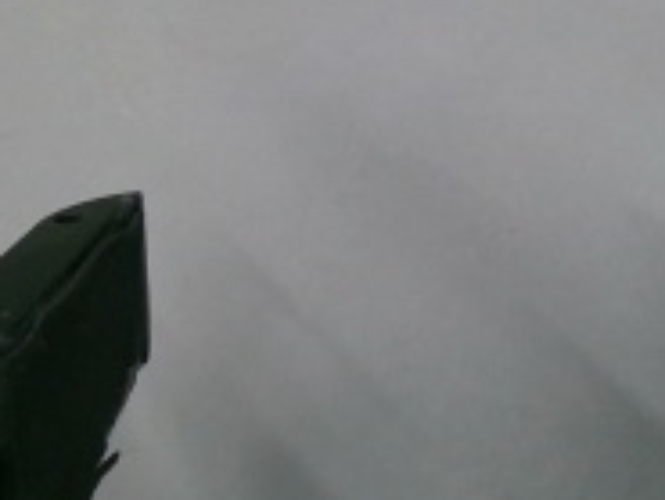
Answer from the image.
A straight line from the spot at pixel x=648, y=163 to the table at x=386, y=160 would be 1.9 in long.
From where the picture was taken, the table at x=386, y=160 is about 5.6 in away.
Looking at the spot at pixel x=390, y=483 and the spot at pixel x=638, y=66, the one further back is the spot at pixel x=638, y=66.
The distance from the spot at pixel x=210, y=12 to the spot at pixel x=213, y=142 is 1.5 in.
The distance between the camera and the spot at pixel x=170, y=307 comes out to 5.2 in.
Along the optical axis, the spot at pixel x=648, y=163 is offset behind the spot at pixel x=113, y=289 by 2.1 in.
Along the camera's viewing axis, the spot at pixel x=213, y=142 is 5.9 in out.
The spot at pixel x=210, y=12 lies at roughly 6.7 in from the camera.
